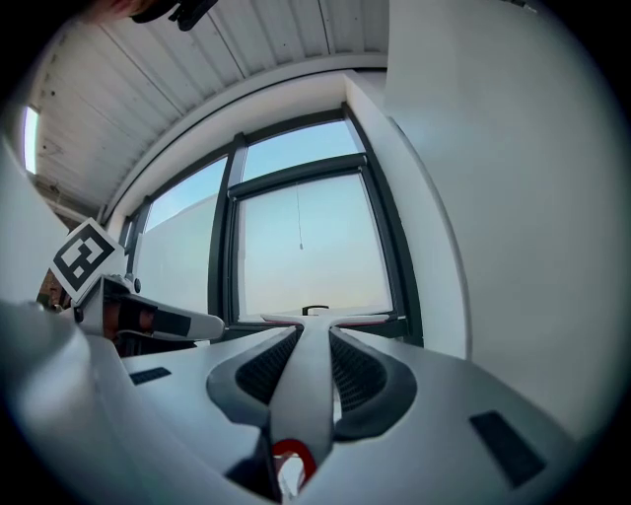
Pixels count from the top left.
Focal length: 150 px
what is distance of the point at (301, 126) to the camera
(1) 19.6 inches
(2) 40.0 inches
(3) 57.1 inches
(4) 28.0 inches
(2)

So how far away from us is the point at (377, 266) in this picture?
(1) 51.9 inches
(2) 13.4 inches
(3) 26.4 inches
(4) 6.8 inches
(3)

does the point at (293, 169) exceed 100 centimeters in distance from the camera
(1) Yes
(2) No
(2)

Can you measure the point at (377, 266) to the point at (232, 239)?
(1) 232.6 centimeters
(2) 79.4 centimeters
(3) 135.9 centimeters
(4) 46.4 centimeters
(2)

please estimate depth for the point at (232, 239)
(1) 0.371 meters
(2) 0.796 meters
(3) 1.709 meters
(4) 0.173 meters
(2)

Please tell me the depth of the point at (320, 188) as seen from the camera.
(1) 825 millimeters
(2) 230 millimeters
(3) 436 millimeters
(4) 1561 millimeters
(1)

